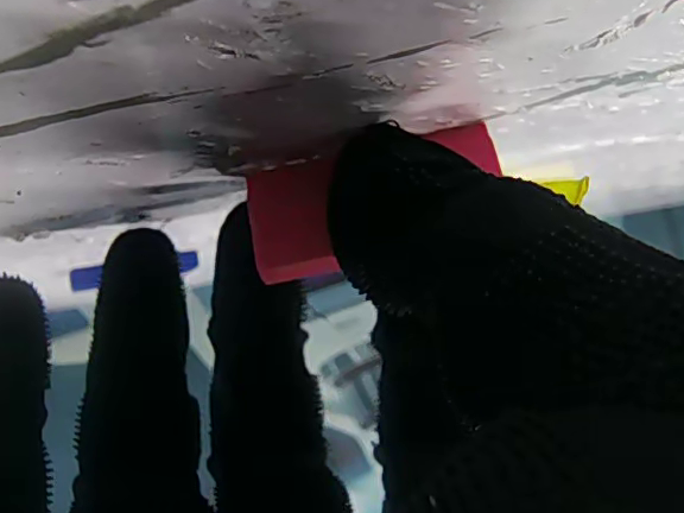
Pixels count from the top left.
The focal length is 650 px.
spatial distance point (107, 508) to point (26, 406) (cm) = 2.5
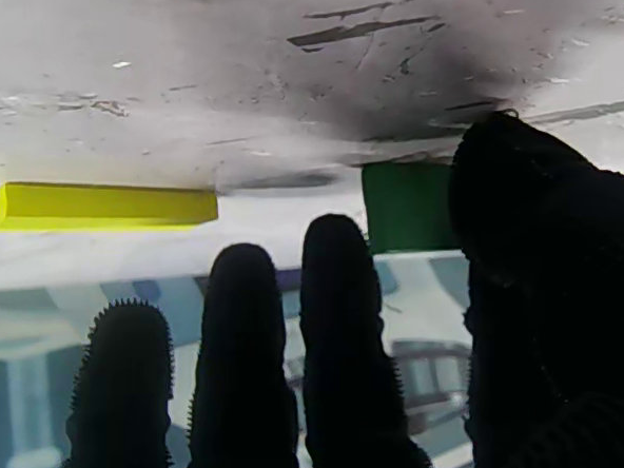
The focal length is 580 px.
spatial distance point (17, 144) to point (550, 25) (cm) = 8.2
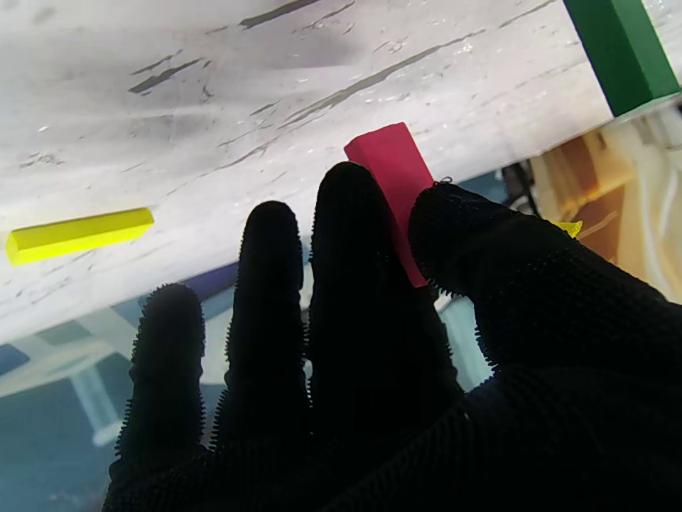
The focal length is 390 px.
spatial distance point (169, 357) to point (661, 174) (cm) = 210.7
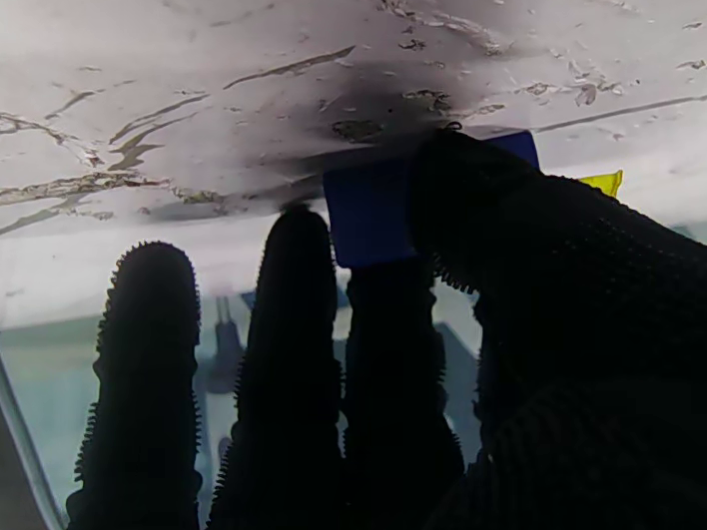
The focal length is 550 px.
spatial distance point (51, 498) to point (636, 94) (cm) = 48.7
